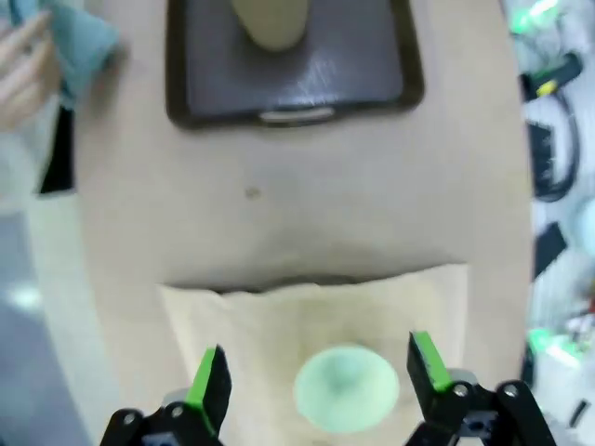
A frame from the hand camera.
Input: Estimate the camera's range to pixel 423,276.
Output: 35.1 centimeters
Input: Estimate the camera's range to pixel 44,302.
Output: 138.3 centimeters
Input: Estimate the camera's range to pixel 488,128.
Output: 35.9 centimeters
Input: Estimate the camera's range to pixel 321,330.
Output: 38.2 centimeters
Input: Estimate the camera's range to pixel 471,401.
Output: 8.4 centimeters
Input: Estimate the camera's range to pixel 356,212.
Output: 37.5 centimeters
